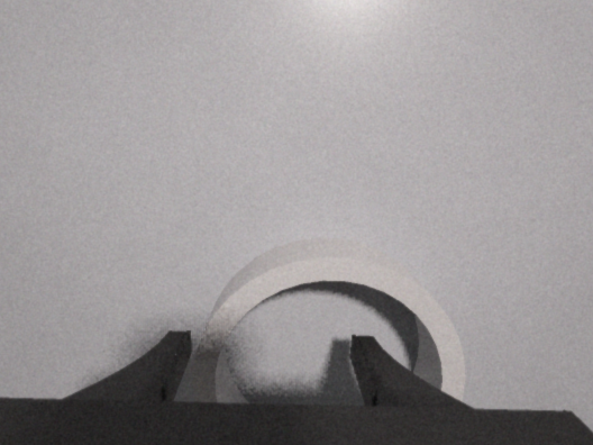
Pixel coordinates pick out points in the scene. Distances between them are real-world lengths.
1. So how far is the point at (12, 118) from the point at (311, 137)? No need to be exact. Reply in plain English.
My estimate is 10 cm.
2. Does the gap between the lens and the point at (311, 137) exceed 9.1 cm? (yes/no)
yes
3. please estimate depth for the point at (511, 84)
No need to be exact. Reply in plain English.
About 14 cm.
